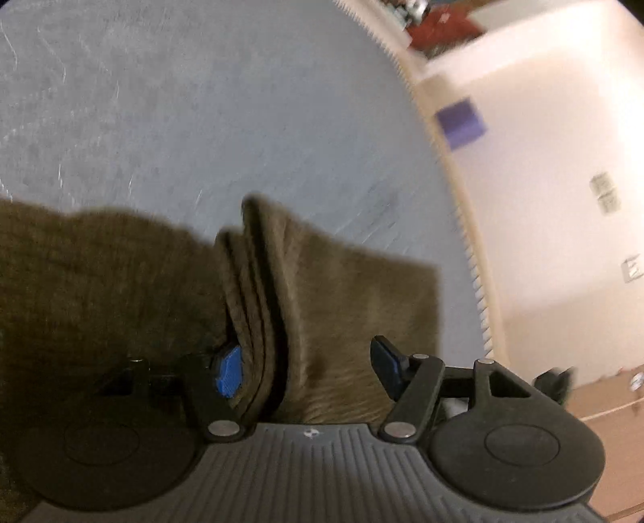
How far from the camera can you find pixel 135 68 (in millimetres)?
173

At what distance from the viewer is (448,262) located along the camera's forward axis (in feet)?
1.938

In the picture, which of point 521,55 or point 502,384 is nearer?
point 502,384

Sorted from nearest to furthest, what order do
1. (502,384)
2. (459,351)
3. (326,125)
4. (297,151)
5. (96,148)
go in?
1. (502,384)
2. (96,148)
3. (297,151)
4. (326,125)
5. (459,351)

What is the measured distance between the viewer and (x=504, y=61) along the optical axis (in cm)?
107.8

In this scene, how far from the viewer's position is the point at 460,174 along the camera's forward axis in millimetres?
1255

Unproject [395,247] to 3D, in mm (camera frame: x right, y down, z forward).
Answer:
(110, -32, 408)

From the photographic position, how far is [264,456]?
52 mm

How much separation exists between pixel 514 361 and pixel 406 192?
942mm

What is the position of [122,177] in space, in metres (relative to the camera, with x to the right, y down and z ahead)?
(-0.124, -0.059, 0.155)

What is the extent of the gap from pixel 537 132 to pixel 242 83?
1406 mm

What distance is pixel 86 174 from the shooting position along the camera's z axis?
0.136 m

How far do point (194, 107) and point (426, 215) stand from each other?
0.480 metres

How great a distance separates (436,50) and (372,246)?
1369 mm

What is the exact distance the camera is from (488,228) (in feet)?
3.752

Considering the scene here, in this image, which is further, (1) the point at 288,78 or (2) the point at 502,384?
(1) the point at 288,78

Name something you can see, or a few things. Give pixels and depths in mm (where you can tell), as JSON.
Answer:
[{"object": "purple block", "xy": [461, 122], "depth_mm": 1122}, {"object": "pants", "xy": [322, 297]}]

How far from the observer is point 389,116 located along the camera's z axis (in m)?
0.630
